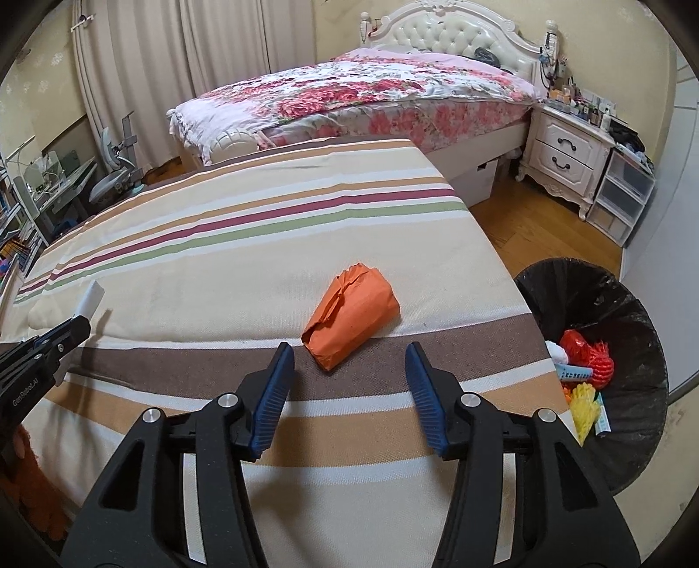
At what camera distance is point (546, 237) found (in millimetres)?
1076

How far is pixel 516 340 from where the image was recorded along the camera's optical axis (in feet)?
0.399

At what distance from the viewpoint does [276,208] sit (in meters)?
0.216

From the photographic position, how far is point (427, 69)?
3.454 feet

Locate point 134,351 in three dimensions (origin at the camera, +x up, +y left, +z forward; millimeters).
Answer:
(-47, 147, 135)

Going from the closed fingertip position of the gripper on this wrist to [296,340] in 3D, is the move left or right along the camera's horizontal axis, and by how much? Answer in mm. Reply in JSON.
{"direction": "left", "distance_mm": 29}

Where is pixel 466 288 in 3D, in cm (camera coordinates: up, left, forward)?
(-0.4, -6.7, 14.6)

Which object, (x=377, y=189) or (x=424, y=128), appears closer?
(x=377, y=189)

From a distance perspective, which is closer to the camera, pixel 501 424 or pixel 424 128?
pixel 501 424

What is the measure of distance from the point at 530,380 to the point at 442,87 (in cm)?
92.2

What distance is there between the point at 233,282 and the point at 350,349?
3.60 inches

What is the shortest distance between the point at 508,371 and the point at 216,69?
2.969 metres

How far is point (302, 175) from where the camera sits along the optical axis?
248 mm

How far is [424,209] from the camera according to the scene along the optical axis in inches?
7.66

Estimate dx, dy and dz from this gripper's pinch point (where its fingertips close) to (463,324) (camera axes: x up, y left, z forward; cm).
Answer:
(1.4, -5.8, 0.3)

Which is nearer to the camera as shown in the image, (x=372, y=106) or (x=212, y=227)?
(x=212, y=227)

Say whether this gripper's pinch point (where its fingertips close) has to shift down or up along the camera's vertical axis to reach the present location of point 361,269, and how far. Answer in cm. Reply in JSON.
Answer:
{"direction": "up", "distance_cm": 4.3}

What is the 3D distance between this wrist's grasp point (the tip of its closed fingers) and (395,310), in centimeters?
3.1

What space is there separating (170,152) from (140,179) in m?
0.595

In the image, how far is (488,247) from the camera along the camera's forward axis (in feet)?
0.544

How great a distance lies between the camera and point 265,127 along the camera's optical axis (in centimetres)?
45.4

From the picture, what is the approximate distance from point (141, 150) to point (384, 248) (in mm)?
2879

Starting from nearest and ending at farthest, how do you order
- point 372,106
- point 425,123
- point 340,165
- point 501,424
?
point 501,424
point 340,165
point 372,106
point 425,123

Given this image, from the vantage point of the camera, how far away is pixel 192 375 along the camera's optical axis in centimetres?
12.5

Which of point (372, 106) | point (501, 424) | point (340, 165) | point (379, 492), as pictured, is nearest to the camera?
point (501, 424)

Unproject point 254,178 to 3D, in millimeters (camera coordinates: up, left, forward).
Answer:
(109, 102, 258)

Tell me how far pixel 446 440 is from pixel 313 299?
0.107 metres
